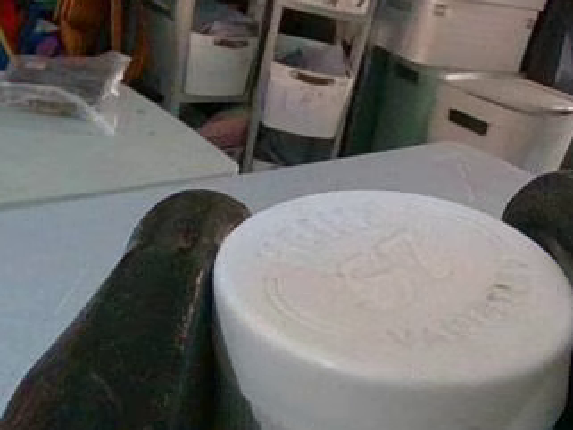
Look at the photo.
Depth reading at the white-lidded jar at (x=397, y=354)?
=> 62 mm.
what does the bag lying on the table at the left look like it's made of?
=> it looks like clear, thin plastic.
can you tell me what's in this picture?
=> a round white container with a raised design on its lid sits between two dark gripper fingers, with pale tables and storage bins behind it.
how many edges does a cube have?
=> a cube has twelve edges.
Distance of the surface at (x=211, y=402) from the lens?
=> 71 mm.
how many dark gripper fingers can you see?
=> two of them
